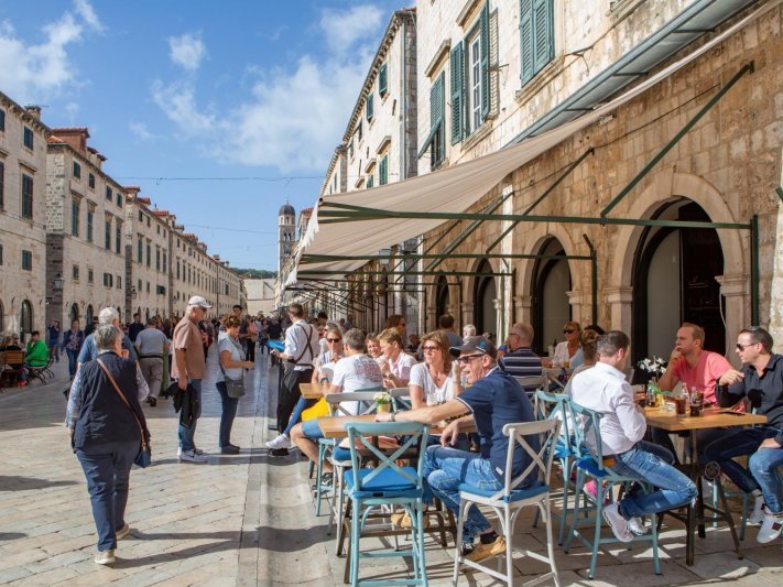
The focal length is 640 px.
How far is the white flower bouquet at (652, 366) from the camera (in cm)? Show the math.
Opposite edges: (636, 365), (666, 365)
Actual span ≈ 25.5 cm
Span in pixels = 666 − 636 = 30 px
Distance = focal length × actual span / span in pixels = 640 × 25.5 / 30 = 544.0 cm
